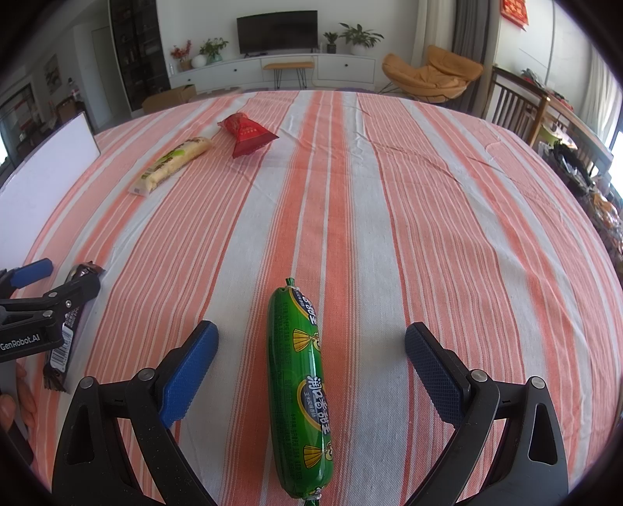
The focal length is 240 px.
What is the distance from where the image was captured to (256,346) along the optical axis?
0.11 m

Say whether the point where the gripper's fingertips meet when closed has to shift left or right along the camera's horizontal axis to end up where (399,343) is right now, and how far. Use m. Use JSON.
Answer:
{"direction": "right", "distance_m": 0.044}

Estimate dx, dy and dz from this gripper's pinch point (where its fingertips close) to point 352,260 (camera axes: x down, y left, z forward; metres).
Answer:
(-0.035, -0.025, 0.008)

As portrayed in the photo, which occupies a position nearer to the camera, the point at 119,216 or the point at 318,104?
the point at 119,216

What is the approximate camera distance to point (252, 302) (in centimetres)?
12.3

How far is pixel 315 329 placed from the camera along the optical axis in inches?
3.78

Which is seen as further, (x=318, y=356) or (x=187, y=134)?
(x=187, y=134)

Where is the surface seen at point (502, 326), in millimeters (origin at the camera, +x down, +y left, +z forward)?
(41, -116, 105)

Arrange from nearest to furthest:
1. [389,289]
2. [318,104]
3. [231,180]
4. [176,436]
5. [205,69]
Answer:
[176,436] → [389,289] → [231,180] → [318,104] → [205,69]

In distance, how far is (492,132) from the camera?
11.82 inches

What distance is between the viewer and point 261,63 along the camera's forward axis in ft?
6.02

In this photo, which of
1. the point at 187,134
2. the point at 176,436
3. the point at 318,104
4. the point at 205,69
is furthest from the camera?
the point at 205,69

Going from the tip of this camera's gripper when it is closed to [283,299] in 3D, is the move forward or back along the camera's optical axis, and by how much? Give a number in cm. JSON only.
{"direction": "back", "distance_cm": 2.7}

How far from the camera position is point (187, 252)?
0.14 metres

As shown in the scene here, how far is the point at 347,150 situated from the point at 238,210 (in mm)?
123

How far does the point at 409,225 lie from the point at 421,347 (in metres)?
0.09

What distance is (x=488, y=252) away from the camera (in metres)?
0.14

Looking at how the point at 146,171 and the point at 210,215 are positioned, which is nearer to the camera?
the point at 210,215

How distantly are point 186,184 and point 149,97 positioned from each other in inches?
115.67

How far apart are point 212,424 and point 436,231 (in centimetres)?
17.5

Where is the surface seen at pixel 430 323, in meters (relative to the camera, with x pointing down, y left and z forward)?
(0.034, -0.064, 0.111)

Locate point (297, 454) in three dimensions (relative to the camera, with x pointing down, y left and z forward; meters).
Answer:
(0.068, 0.004, 0.063)

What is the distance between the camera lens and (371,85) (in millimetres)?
1954

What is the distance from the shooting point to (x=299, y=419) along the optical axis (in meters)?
0.07

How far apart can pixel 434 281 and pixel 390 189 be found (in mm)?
86

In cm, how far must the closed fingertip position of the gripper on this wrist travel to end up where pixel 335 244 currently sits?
5.0

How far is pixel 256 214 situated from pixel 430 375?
14.2 cm
